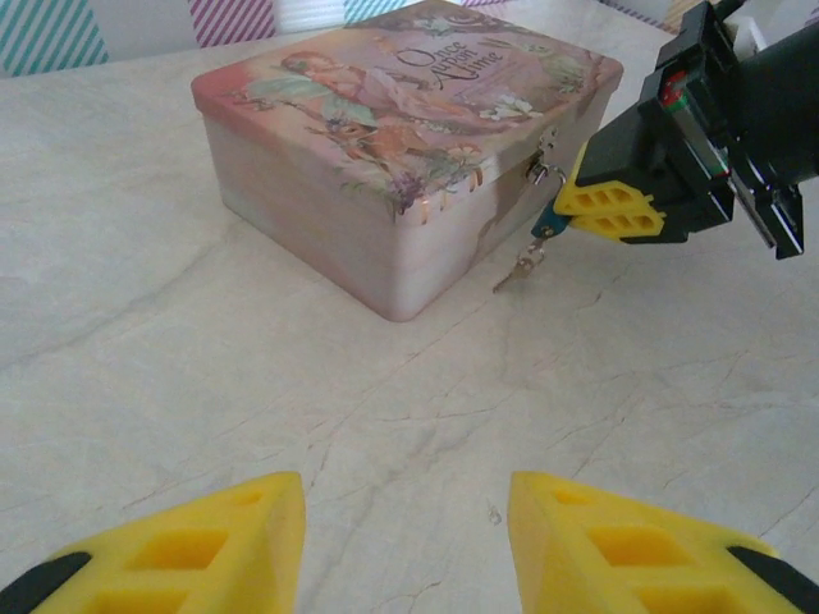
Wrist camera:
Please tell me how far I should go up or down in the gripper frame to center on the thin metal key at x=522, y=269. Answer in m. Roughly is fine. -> Down 0.04 metres
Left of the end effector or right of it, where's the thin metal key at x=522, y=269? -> Right
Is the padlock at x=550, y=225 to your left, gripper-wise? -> Nope
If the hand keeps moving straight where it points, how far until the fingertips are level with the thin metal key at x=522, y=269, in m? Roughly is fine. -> About 0.22 metres
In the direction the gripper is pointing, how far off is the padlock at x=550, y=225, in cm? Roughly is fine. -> About 21 centimetres
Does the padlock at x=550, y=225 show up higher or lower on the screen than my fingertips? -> Higher
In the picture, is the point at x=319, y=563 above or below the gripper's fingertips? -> Below
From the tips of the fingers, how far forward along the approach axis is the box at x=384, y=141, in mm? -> About 208 millimetres
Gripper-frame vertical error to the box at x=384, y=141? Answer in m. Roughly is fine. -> Up 0.04 metres
